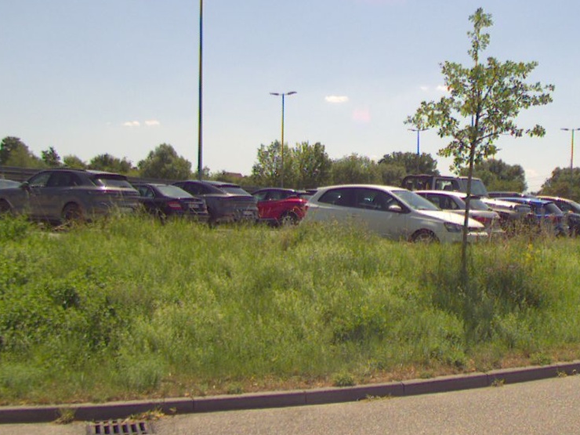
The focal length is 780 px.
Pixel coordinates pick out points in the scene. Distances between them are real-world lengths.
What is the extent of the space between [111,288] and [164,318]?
2.50 feet

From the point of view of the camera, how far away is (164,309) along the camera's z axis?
831cm

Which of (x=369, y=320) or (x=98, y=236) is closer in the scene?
(x=369, y=320)

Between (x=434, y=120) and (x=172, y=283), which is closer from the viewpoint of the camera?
(x=172, y=283)

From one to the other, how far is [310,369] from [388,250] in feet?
14.3

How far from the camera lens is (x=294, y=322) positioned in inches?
334

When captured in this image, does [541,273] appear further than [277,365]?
Yes

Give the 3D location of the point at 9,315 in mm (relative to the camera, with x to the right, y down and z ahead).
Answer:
(-2758, 935, 7873)

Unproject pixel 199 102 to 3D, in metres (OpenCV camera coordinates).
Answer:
(-3.57, -4.43, 31.61)

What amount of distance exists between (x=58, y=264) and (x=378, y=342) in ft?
13.6

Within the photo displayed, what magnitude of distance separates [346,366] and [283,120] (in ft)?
193

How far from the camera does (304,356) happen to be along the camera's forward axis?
295 inches

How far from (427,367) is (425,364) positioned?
0.22 metres

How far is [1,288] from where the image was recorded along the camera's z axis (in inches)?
338

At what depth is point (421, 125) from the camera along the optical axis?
455 inches

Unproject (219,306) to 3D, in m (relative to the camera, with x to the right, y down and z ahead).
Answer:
(-0.76, 0.95, 8.59)

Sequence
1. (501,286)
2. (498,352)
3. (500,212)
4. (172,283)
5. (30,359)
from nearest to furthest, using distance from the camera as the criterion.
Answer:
(30,359), (498,352), (172,283), (501,286), (500,212)

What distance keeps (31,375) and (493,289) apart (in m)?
6.05

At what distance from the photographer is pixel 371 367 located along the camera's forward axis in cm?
751

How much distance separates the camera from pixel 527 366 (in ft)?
26.0

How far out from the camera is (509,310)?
9.70 m

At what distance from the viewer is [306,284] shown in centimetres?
997

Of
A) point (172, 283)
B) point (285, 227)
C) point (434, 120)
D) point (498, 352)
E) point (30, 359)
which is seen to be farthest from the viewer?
point (285, 227)
